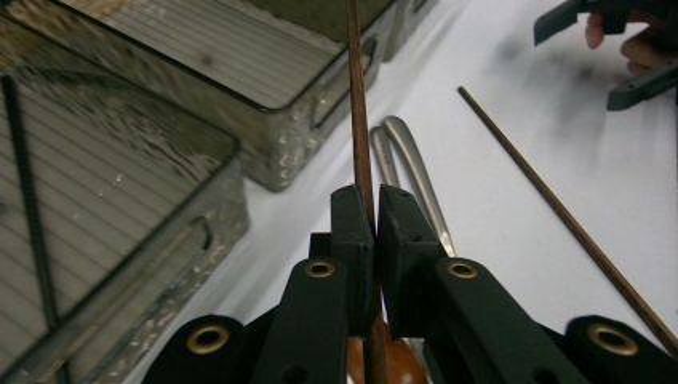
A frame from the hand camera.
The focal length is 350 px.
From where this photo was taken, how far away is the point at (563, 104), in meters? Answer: Roughly 0.321 meters from the viewpoint.
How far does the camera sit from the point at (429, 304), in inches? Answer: The point at (429, 304) sits about 2.9 inches away.
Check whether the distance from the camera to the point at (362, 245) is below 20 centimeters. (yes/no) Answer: Yes.
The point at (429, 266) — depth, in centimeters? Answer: Depth: 7.5 centimeters.
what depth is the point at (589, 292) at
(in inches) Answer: About 8.8 inches from the camera.
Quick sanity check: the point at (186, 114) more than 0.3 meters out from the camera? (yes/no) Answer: No.
